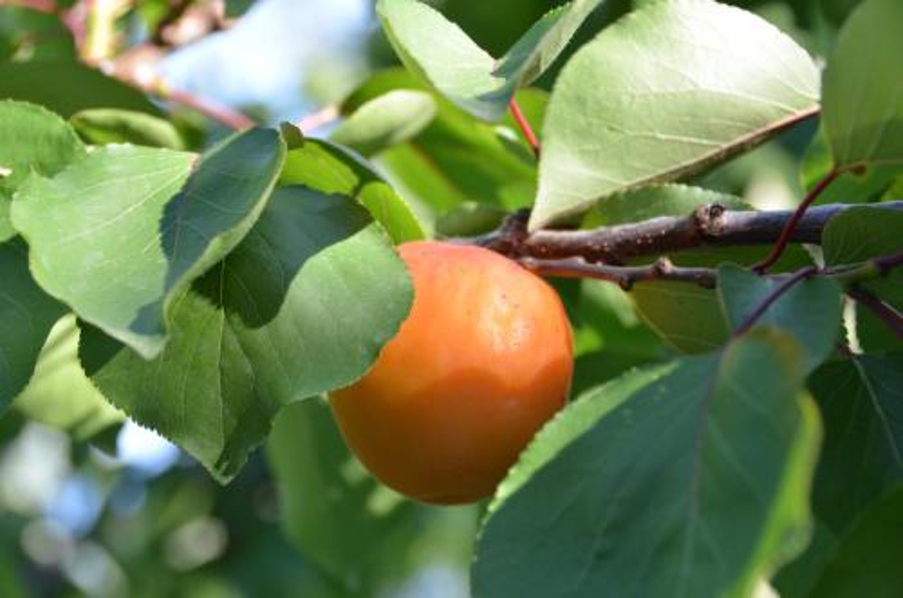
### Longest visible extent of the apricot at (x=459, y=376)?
About 1.9 inches.

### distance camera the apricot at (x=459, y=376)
About 14.4 inches.

